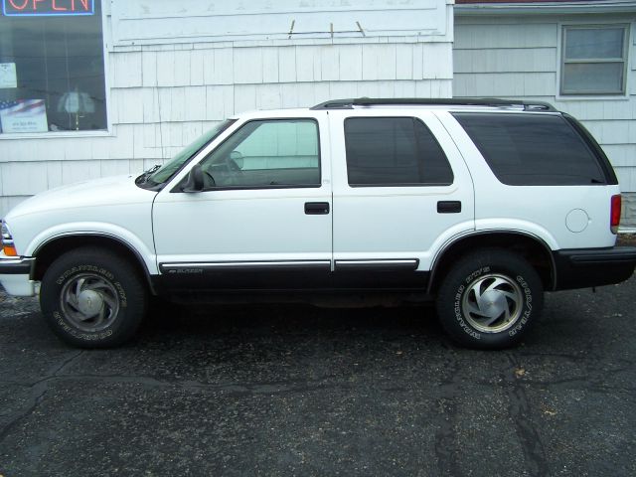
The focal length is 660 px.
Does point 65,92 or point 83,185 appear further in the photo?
point 65,92

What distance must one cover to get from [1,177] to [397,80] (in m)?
4.89

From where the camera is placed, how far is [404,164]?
15.4 ft

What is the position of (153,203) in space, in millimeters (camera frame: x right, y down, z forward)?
(-1153, -247, 4602)

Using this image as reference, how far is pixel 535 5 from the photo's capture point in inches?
330

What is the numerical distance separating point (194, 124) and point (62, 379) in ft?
13.4

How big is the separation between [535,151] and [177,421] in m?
3.05

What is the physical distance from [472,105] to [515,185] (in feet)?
2.28

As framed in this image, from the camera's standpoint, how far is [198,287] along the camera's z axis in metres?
4.73

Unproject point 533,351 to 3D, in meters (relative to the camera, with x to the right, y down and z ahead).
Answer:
(1.60, 0.84, 4.89)

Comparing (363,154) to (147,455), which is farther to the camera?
(363,154)

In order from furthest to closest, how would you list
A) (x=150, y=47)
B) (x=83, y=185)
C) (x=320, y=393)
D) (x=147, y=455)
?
1. (x=150, y=47)
2. (x=83, y=185)
3. (x=320, y=393)
4. (x=147, y=455)

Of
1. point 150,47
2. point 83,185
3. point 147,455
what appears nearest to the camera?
point 147,455

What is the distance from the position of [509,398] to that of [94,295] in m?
2.94

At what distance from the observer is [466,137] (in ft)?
15.5

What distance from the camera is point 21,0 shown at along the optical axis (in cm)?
786

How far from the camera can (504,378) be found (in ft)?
14.3

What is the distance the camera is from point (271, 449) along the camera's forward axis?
346cm

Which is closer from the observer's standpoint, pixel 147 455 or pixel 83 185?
pixel 147 455

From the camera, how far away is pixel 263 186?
182 inches

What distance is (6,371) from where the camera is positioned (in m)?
4.60

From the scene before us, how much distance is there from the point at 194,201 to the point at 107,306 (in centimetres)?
104

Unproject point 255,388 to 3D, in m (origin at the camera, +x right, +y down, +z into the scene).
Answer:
(-0.40, 0.96, 4.23)
